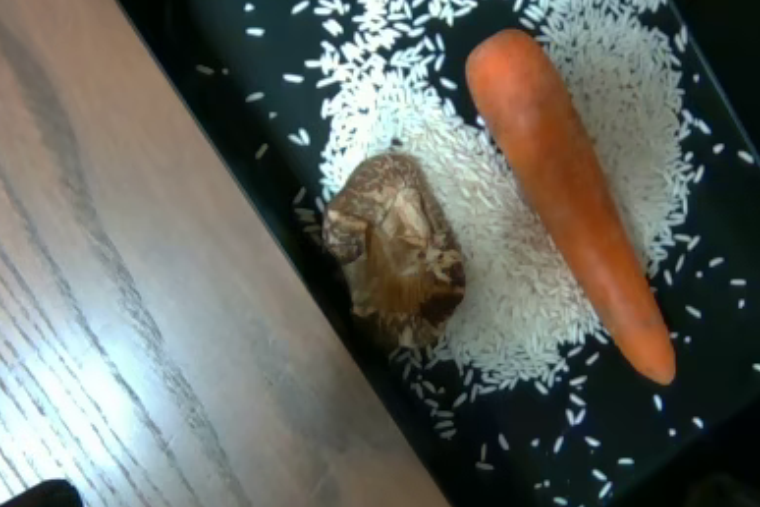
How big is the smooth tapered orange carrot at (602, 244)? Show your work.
Physical size ≈ 13.6 cm
Edges: (489, 38), (674, 374)
Apparent size = √((674 − 489)² + (374 − 38)²) = 384 px
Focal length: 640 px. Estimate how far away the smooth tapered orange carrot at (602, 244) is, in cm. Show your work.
Depth = focal length × physical size / apparent size = 640 × 13.6 / 384 = 22.7 cm
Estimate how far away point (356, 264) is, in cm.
21.4
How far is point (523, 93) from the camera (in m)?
0.209
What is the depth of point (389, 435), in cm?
23.9
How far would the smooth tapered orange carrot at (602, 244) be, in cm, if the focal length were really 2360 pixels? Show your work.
Depth = focal length × physical size / apparent size = 2360 × 13.6 / 384 = 83.6 cm
